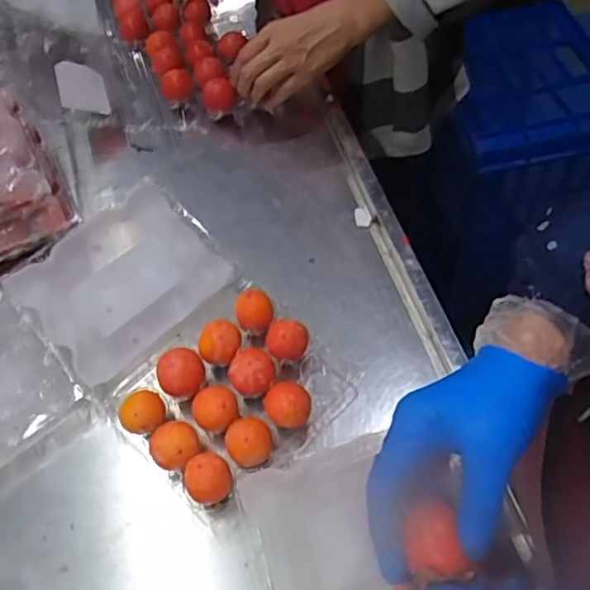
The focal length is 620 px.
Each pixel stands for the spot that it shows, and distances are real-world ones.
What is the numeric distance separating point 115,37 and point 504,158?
2.148 ft

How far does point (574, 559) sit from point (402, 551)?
0.117m

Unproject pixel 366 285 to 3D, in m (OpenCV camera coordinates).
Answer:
(0.075, -0.010, 0.648)

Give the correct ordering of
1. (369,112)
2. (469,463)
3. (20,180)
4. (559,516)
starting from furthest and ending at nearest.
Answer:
1. (369,112)
2. (20,180)
3. (559,516)
4. (469,463)

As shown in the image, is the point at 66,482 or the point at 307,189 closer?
the point at 66,482

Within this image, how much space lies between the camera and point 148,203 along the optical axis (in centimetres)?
65.0

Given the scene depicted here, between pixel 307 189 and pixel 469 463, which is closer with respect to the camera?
pixel 469 463

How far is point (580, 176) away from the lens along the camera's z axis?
116.3cm

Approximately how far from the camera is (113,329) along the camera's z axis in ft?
2.015

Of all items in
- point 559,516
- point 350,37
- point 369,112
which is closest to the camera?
point 559,516

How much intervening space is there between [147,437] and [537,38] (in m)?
1.115

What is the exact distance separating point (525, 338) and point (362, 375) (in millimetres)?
236

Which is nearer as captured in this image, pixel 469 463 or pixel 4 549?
pixel 469 463

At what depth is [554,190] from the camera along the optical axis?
46.07 inches

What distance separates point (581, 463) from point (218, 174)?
0.518m

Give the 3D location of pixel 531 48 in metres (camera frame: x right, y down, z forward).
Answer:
(0.469, -0.489, 1.230)

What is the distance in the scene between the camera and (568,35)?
1256 millimetres

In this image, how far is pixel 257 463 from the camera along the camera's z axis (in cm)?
52.9

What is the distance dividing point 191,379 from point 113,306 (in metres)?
0.118

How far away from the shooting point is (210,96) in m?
0.780

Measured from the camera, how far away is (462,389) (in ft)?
1.237

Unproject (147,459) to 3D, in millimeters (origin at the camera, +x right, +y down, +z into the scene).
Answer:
(-130, 145, 547)

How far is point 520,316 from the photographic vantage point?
1.253ft
